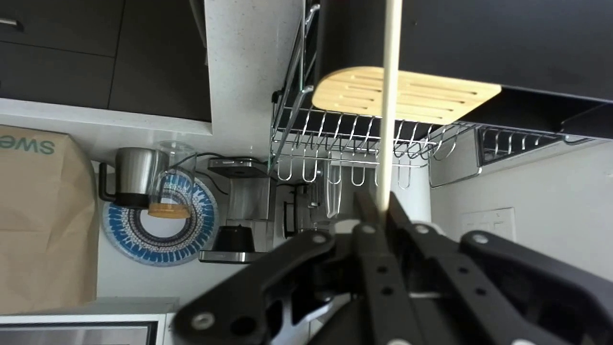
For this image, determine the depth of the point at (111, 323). About 107.0 cm from the camera.
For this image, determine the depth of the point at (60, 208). About 97.8 cm from the camera.
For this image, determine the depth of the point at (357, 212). About 15.2 cm from the camera.
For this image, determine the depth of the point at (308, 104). About 51.0 cm from the camera.
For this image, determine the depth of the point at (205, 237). About 147.1 cm from the camera.
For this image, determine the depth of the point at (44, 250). About 94.4 cm from the camera.
